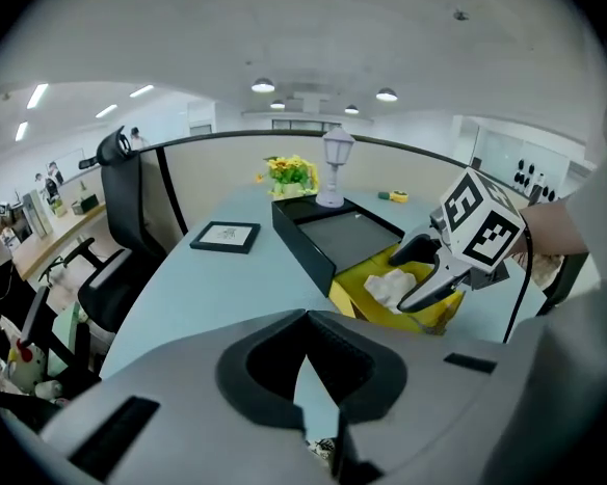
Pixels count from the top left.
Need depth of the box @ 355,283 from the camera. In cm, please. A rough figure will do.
The depth is 24 cm.
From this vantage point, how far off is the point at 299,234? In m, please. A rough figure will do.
About 0.29 m from the camera.
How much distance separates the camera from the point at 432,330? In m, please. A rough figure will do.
Roughly 0.20 m from the viewpoint.
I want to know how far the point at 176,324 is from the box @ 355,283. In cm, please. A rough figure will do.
Estimated: 30 cm.
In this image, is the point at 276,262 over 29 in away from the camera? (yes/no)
No
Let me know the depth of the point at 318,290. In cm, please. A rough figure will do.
I'd estimate 28 cm.
